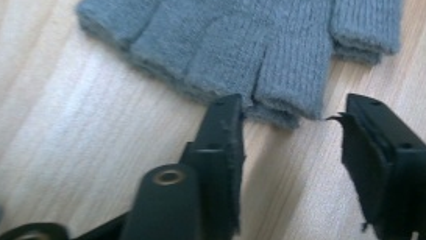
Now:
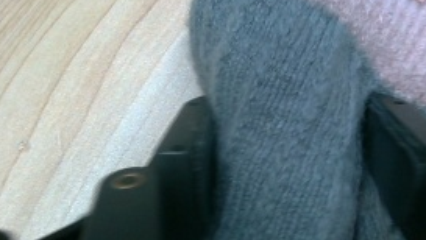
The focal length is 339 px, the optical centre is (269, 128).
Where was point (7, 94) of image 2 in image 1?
out of view
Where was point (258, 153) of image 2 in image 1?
out of view
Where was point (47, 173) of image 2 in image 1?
out of view
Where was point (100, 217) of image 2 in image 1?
on the gripper
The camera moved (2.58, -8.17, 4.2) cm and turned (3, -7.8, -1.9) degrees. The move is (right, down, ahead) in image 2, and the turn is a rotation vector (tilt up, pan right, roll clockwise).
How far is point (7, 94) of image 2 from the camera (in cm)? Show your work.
Same point in image 1: out of view, so can't triangulate
Depth by eye ~ 12.0 cm
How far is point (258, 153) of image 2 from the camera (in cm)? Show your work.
Same point in image 1: out of view, so can't triangulate
Depth by eye ~ 8.2 cm
